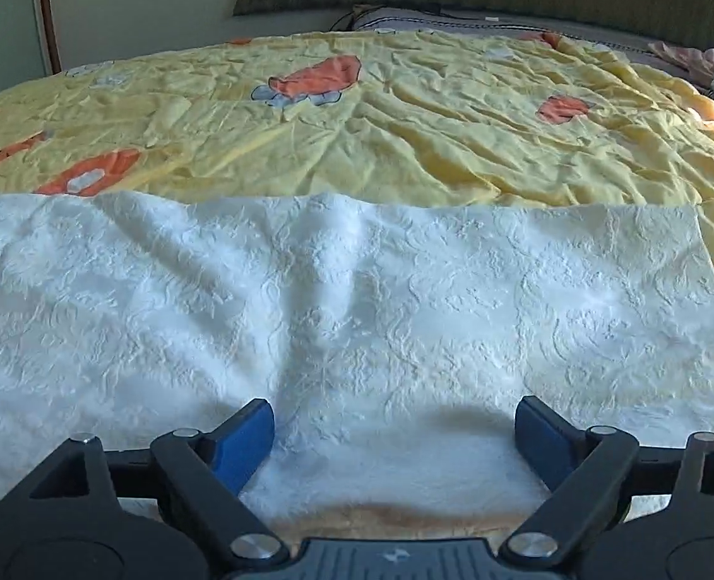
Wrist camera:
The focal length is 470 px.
shallower of pixel (630, 462) and pixel (493, 320): Pixel (630, 462)
shallower of pixel (316, 6) and pixel (686, 64): Pixel (686, 64)
shallower of pixel (243, 377) and pixel (59, 34): Pixel (243, 377)
depth at pixel (686, 82): 543 mm
Distance (pixel (59, 34), pixel (630, 462)): 1960 mm
